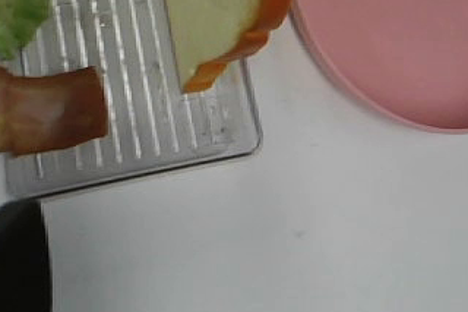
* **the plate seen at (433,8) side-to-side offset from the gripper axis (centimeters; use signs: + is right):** 12.5
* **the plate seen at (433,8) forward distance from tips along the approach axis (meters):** 0.375
